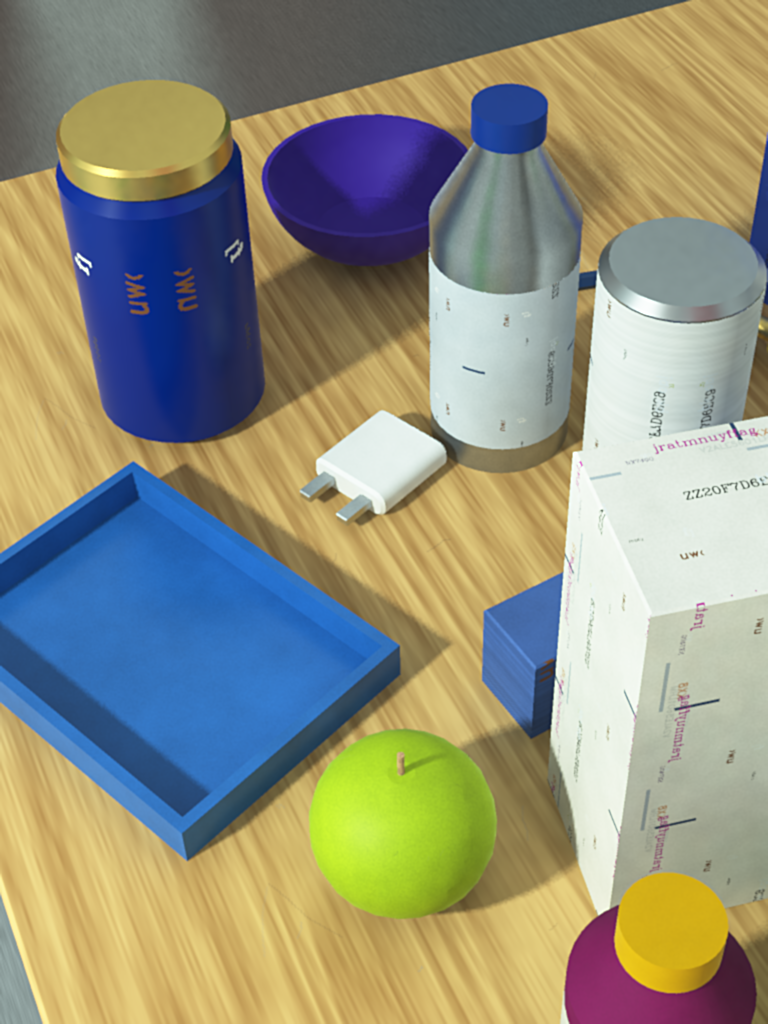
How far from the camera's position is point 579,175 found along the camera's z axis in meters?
0.895

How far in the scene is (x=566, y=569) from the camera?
529 mm

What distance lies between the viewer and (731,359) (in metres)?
0.641

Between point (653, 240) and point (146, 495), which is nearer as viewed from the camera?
point (653, 240)

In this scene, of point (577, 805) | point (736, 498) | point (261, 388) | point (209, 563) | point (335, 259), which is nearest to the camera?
point (736, 498)

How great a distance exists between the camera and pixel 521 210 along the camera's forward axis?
2.112ft

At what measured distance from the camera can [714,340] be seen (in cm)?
62.8

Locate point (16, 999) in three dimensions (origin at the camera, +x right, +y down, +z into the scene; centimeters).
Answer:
(-29.8, 39.5, 132.1)

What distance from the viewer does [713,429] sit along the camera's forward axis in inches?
19.62

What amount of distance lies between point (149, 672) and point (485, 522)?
0.162m

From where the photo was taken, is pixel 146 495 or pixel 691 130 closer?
pixel 146 495

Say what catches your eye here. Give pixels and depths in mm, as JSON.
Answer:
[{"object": "plug", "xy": [376, 466], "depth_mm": 719}, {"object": "jar", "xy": [162, 258], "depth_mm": 671}]

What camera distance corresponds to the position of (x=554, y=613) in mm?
617

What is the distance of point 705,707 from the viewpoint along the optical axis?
485mm

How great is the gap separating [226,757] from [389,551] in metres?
0.126

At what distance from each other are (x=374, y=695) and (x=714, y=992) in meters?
0.225

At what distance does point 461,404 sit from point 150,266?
146mm

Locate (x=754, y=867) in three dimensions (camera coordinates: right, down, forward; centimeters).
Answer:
(12.7, 12.2, 56.1)
